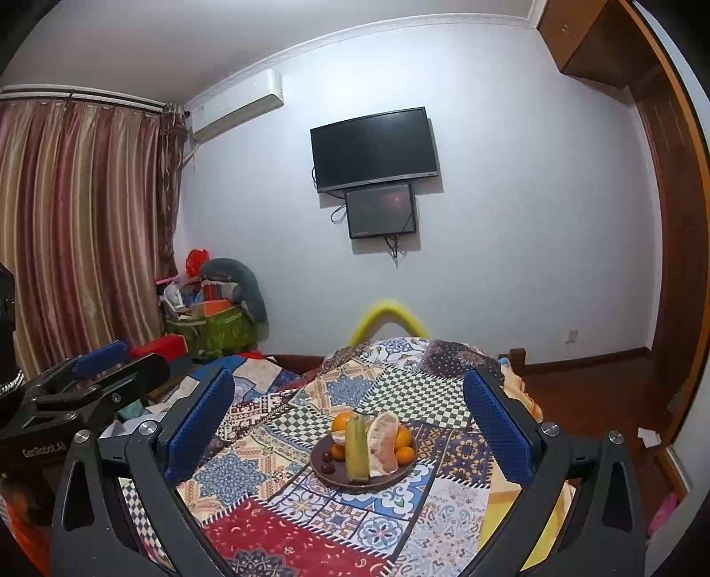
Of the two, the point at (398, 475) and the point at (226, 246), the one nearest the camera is the point at (398, 475).
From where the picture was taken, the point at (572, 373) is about 1.32 meters away.
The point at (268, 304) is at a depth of 1.94 meters.
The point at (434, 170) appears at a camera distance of 1.35 meters.
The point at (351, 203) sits 1.53 meters from the camera.
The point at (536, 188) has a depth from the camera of 1.23 meters.
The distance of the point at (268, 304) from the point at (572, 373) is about 2.21 meters.
